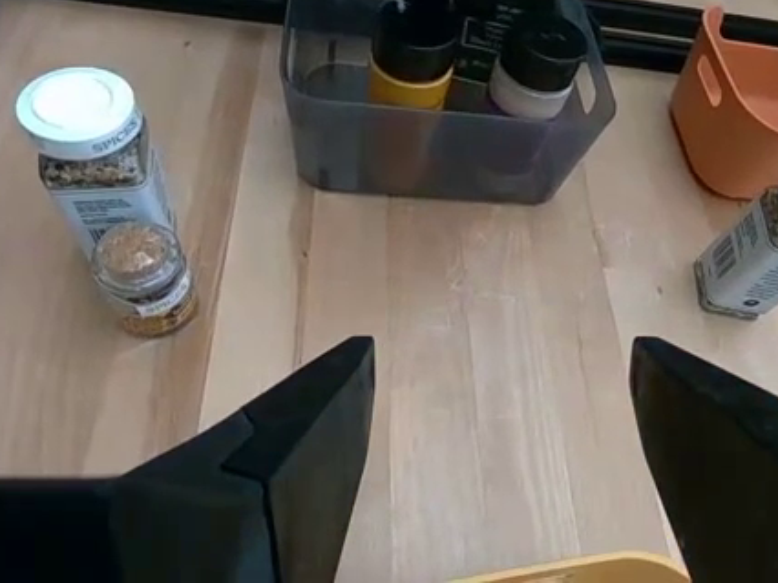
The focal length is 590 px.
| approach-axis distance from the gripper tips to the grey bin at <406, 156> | 256 millimetres |
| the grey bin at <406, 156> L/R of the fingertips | left |
